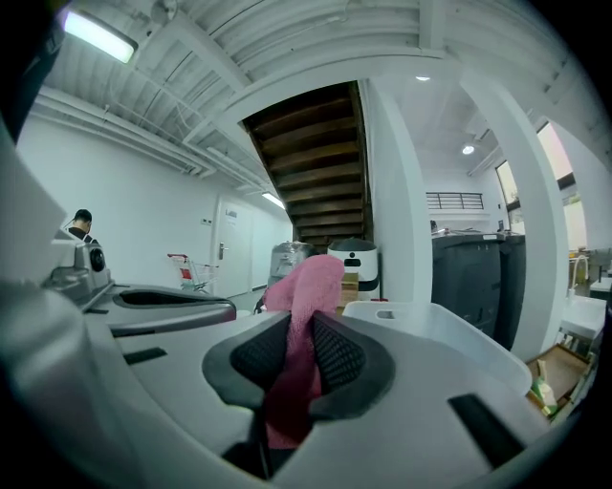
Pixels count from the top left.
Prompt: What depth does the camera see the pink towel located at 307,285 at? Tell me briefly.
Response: The depth is 0.11 meters.

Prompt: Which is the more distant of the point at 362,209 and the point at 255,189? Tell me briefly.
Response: The point at 255,189.

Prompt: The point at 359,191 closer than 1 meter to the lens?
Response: no

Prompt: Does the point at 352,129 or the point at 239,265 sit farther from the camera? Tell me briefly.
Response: The point at 239,265 is the more distant one.

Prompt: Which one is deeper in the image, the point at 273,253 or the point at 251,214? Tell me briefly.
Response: The point at 251,214.

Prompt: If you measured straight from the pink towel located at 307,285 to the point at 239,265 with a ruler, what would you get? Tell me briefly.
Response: 3.28 meters

